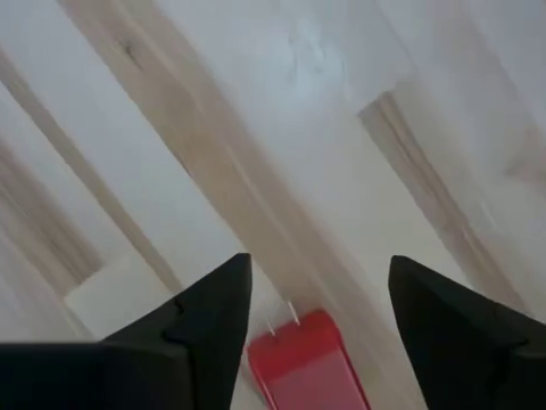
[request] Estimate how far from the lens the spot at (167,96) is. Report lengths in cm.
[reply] 18.0 centimeters
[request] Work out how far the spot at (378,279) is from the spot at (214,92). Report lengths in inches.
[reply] 5.0 inches
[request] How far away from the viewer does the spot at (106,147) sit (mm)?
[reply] 178 millimeters
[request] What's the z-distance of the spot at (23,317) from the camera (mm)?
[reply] 178 millimeters
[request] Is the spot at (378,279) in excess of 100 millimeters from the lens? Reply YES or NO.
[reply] YES
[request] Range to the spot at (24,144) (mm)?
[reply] 175 millimeters
